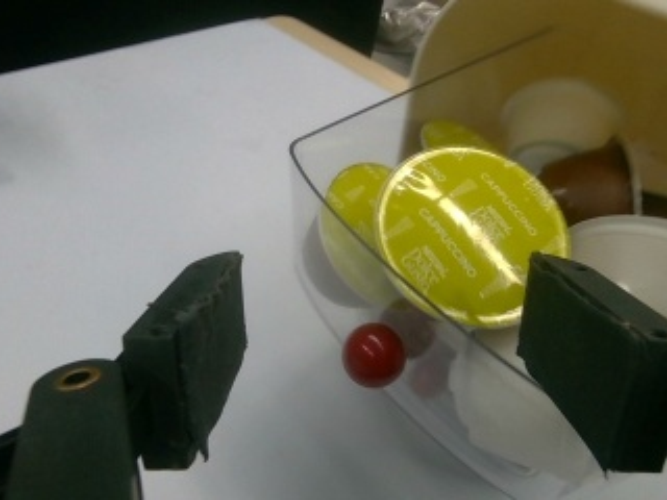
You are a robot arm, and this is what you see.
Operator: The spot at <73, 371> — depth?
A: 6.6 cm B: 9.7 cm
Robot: A: 6.6 cm
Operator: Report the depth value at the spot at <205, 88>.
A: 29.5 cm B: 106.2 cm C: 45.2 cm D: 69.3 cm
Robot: C: 45.2 cm
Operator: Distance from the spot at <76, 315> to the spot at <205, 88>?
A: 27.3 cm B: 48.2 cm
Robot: A: 27.3 cm
